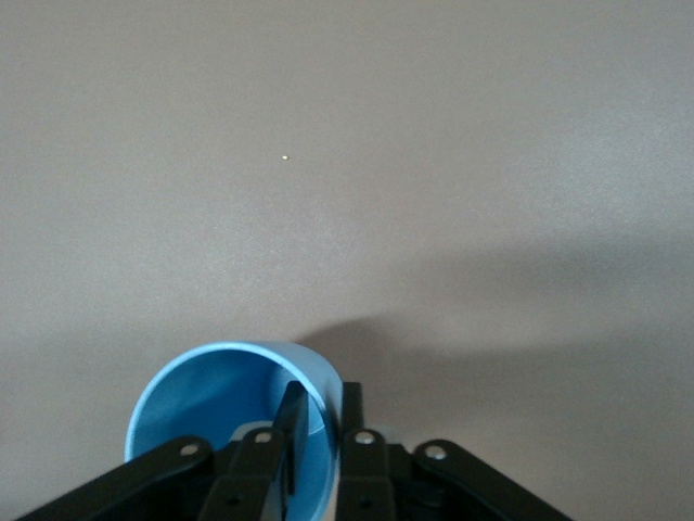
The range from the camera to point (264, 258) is 25 cm.
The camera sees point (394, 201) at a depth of 25 cm.
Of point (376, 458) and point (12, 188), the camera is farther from point (12, 188).
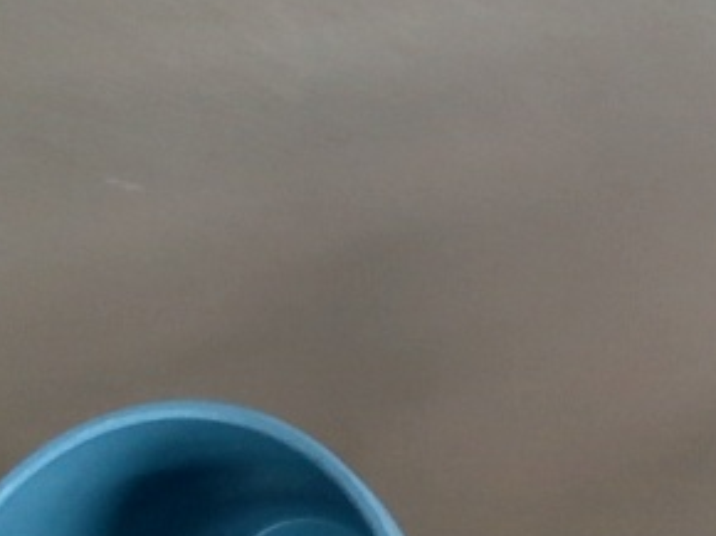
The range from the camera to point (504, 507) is 42 cm.
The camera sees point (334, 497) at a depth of 22 cm.
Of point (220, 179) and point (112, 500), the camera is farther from point (220, 179).
